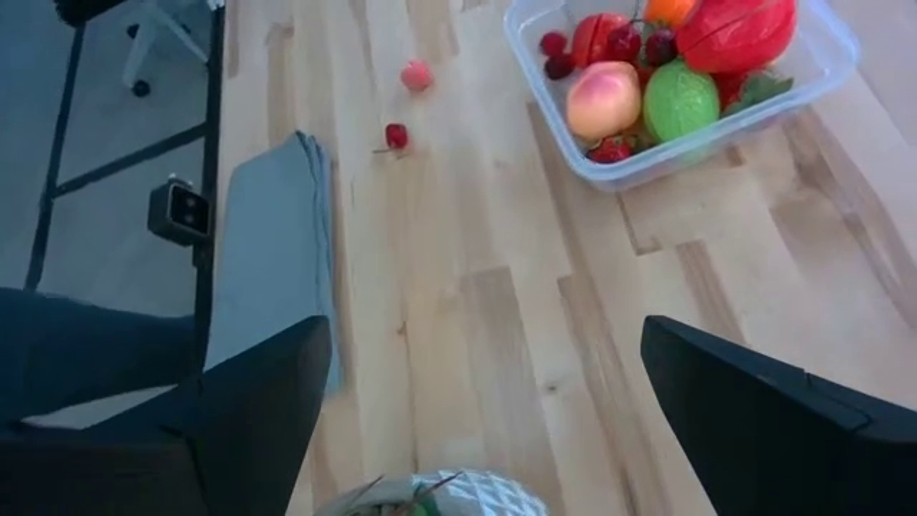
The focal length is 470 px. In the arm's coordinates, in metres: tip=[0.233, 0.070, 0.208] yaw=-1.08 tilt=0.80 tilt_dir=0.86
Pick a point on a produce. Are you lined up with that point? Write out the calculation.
Produce: at (681, 98)
Where the gripper would land if it went straight down: (591, 400)
Error right in the picture ≈ 0.079 m
Error up in the picture ≈ 0.179 m
Picture right, in the arm's axes = (cos(yaw), sin(yaw)) = (cos(-1.08), sin(-1.08)) = (0.471, -0.882)
Picture up, in the arm's axes = (-sin(yaw), cos(yaw)) = (0.882, 0.471)
Move = error right × picture right + error up × picture up = 0.079 × (0.471, -0.882) + 0.179 × (0.882, 0.471) = (0.195, 0.015) m
Target = tip + move = (0.233, 0.070) + (0.195, 0.015) = (0.428, 0.085) m
Length of the move = √(0.195² + 0.015²) = 0.196 m
Lined up (within 0.02 m)? 0.196 ≥ 0.02, so no
